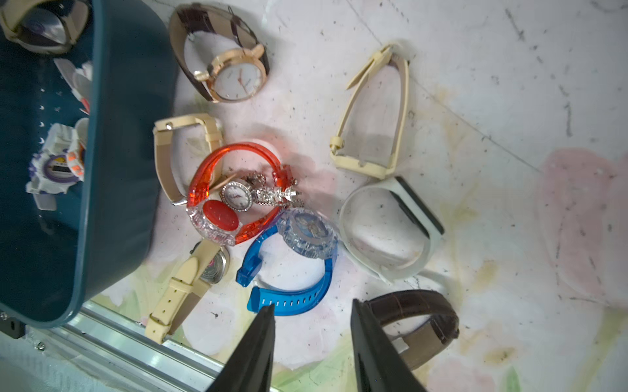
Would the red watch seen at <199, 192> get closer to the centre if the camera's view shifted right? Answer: No.
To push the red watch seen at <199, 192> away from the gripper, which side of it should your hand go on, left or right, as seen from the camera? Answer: Right.
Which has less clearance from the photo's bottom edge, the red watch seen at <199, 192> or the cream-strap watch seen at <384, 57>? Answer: The red watch.
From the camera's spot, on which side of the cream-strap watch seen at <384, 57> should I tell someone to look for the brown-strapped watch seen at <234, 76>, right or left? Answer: Left.
